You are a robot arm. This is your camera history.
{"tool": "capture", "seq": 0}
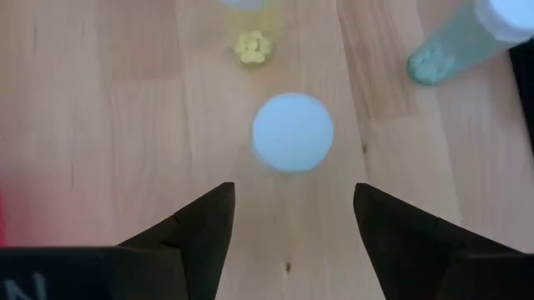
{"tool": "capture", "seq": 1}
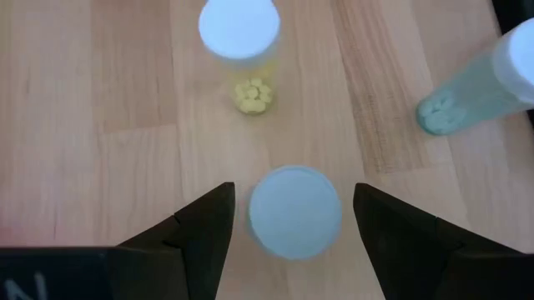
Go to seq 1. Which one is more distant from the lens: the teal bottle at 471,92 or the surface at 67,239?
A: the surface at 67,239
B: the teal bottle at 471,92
A
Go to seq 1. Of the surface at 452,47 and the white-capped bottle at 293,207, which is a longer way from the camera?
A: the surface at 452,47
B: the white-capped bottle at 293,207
A
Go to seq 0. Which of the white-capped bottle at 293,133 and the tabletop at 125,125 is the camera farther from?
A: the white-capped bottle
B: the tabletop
B
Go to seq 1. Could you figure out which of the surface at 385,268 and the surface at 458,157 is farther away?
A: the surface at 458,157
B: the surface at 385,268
A
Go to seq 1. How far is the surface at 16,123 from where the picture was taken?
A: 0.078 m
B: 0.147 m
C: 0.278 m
B
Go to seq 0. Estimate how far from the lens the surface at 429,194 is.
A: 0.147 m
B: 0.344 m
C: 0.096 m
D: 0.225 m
A
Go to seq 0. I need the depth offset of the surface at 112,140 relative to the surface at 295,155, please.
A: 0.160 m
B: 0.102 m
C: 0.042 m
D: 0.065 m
D
